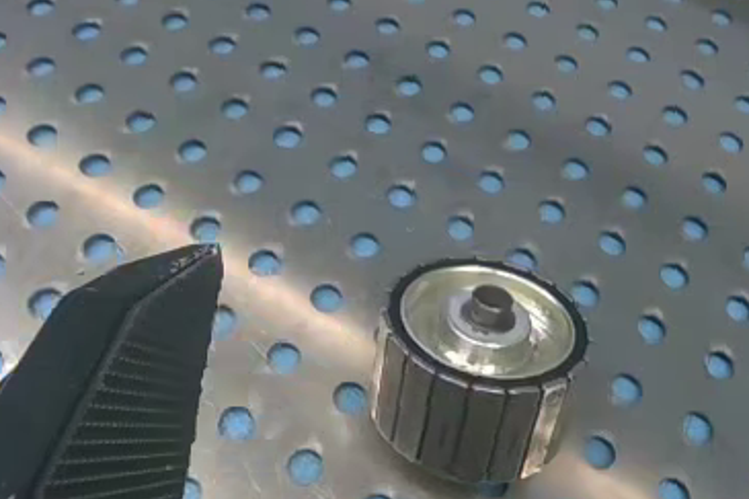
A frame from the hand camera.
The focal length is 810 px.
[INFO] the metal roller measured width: 34 millimetres
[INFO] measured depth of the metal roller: 140 millimetres
